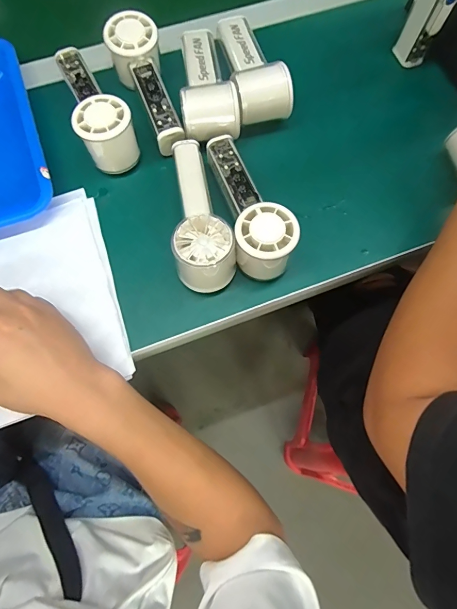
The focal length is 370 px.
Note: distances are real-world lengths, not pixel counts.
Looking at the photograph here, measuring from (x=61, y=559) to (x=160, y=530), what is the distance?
0.372 feet

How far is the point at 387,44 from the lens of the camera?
45.1cm

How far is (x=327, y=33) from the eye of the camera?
17.88 inches

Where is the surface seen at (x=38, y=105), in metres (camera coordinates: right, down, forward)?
(-0.221, -0.232, 0.414)

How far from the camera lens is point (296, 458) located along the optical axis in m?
0.963

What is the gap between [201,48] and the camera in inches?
16.22

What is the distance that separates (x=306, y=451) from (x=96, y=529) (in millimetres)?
571

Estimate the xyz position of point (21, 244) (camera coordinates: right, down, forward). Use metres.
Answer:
(-0.214, -0.063, 0.374)

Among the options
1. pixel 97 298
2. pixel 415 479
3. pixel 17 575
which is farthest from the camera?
pixel 17 575

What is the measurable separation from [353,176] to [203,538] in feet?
1.251

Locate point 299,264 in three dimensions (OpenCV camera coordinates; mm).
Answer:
(74, -42, 382)

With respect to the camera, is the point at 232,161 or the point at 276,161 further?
the point at 276,161

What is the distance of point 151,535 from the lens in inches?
17.89

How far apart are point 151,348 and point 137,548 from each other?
256mm

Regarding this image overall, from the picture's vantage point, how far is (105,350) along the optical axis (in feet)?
1.147

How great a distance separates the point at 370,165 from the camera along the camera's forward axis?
407 mm

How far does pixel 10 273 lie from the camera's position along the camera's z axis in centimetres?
36.4

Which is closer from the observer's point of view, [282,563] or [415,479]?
[415,479]

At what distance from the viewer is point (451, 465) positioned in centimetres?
24.2

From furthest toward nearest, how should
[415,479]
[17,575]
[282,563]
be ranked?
[17,575]
[282,563]
[415,479]

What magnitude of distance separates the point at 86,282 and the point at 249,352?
730mm

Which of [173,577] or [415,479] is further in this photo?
[173,577]

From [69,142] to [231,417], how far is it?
2.720ft
